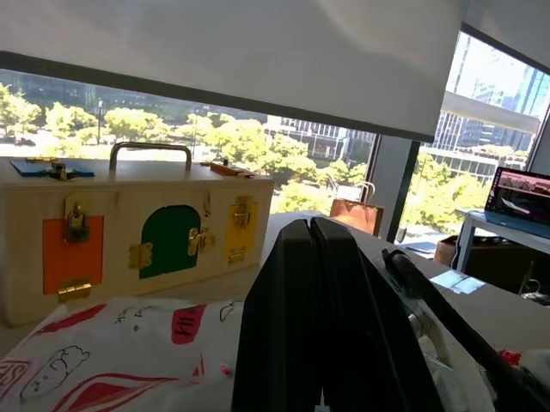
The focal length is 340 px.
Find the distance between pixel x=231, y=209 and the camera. It's roughly 18 inches from the lens.
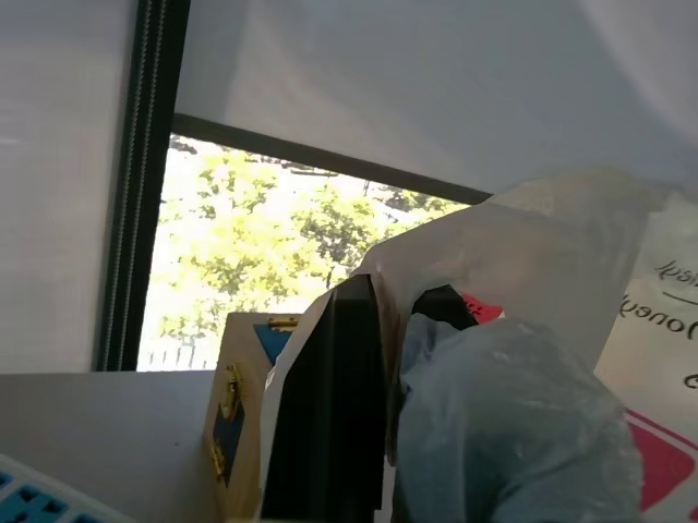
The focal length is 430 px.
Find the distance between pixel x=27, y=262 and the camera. It's roughly 22 inches from the lens.
